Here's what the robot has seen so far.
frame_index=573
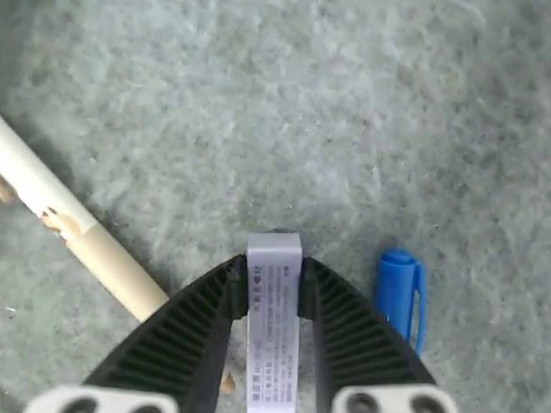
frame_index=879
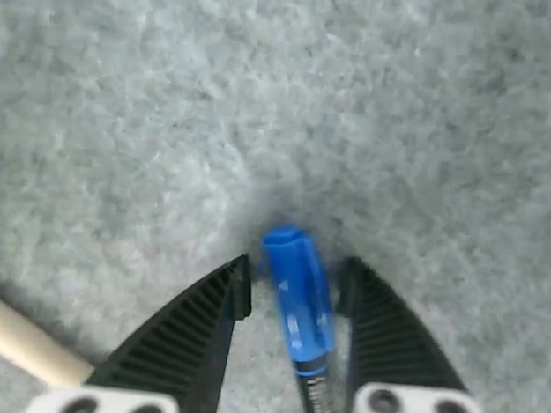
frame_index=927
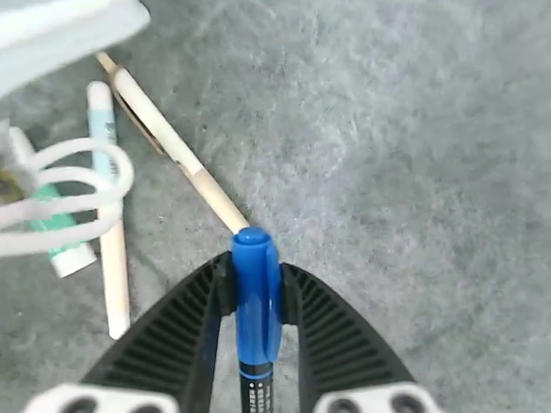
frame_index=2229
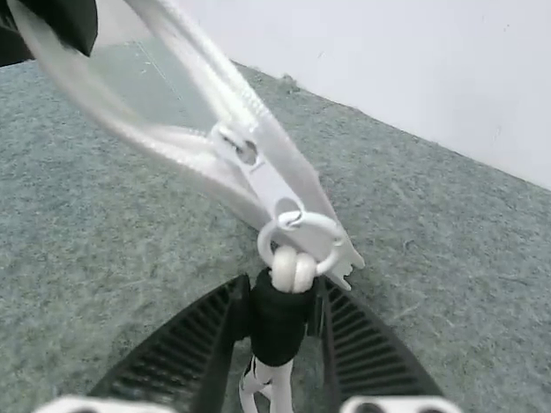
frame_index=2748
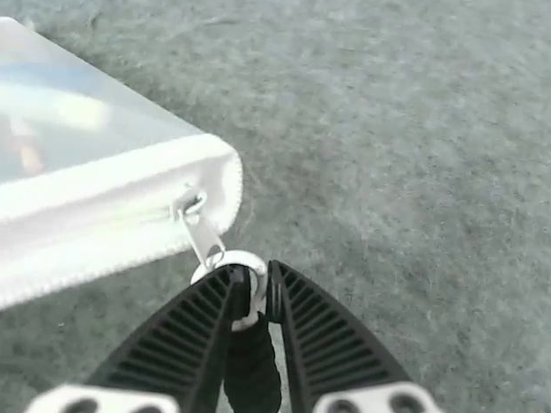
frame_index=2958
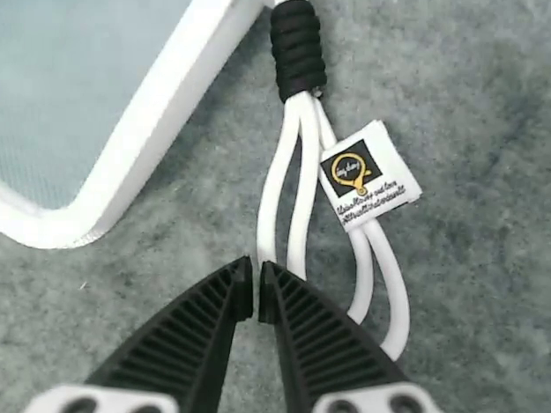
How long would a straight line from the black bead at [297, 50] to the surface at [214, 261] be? Roughly 0.091 meters.
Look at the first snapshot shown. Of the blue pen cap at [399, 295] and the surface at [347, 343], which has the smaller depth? The surface at [347, 343].
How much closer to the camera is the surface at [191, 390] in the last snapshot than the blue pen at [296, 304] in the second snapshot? 0.032 meters.
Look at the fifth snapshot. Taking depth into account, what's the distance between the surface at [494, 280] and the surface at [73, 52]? Roughly 0.290 meters.
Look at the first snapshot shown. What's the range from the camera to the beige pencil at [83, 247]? Roughly 0.117 meters.
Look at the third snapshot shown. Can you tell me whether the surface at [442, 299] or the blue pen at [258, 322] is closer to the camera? The blue pen at [258, 322].
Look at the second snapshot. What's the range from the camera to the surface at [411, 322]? Roughly 0.095 meters.
